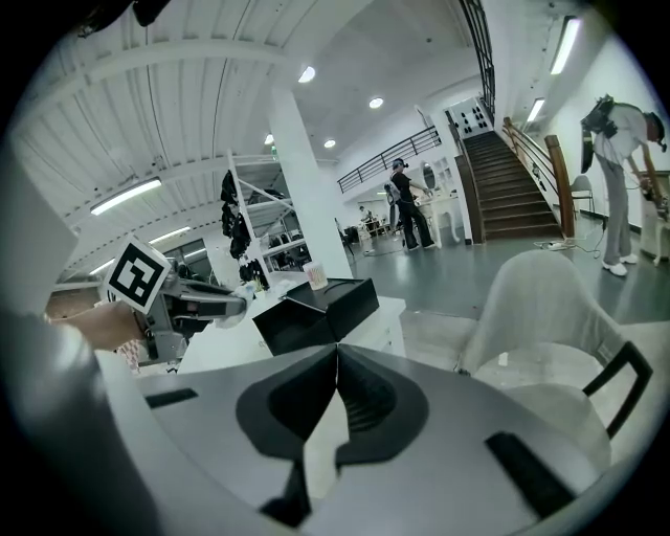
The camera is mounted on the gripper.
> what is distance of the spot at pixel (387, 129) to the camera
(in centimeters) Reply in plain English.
The depth is 478 centimetres.
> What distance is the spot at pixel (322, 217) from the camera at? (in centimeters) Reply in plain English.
That's 139 centimetres.
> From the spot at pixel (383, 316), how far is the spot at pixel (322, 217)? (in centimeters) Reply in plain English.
The distance is about 120 centimetres.
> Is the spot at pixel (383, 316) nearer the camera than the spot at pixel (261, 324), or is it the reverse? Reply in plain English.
The spot at pixel (383, 316) is in front.
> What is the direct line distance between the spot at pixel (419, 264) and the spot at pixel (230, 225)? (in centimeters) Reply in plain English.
Looks like 278 centimetres.
